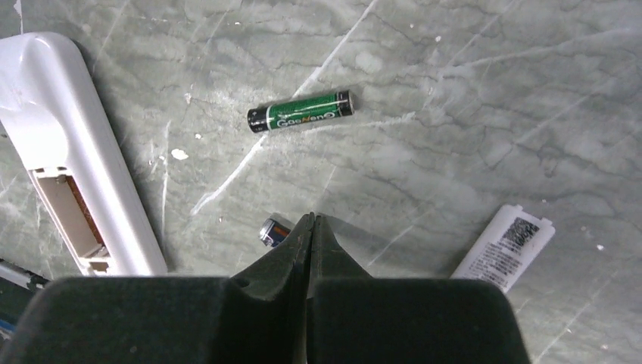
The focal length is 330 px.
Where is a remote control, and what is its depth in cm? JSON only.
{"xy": [69, 152], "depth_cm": 14.5}
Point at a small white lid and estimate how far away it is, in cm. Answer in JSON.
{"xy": [503, 246], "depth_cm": 13.9}
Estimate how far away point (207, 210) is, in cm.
16.8
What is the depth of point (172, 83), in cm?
14.3
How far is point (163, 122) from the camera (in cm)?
15.2
